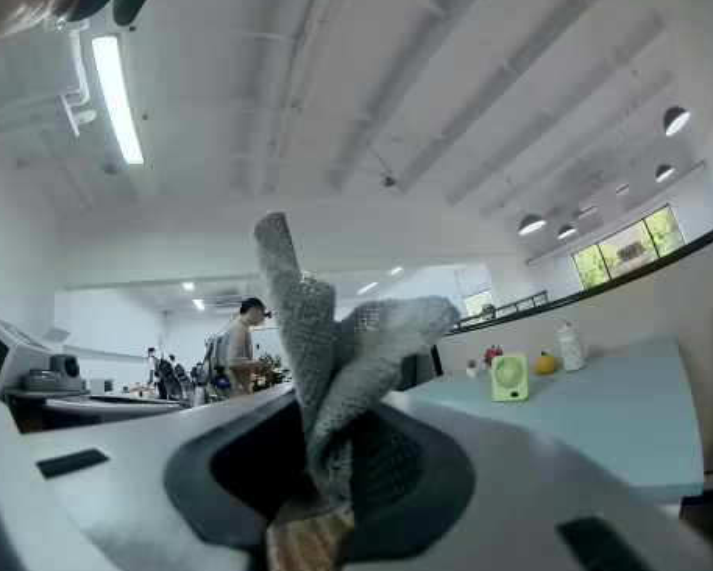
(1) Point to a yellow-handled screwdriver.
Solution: This image doesn't seem to have a yellow-handled screwdriver in it.
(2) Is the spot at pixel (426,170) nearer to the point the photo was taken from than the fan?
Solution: no
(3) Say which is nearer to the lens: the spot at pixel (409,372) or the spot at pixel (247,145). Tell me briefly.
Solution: The spot at pixel (409,372) is nearer the lens.
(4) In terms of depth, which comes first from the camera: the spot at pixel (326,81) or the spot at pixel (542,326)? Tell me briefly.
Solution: The spot at pixel (542,326) is closer to the camera.
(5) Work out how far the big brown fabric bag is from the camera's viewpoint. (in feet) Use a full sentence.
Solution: I'd need a view that shows the big brown fabric bag, and this one doesn't.
